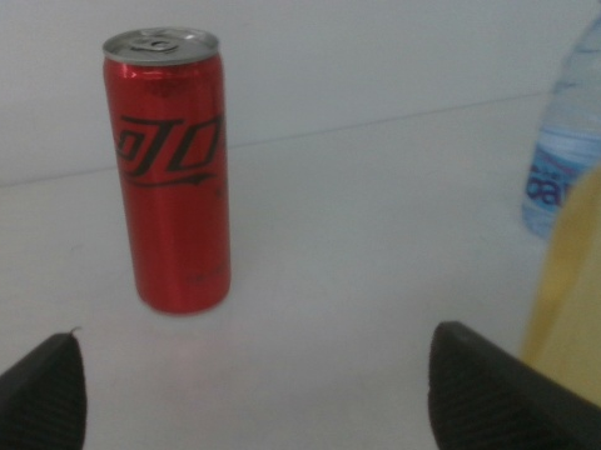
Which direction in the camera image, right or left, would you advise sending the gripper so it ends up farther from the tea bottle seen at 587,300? left
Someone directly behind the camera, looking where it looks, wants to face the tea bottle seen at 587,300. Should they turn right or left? right
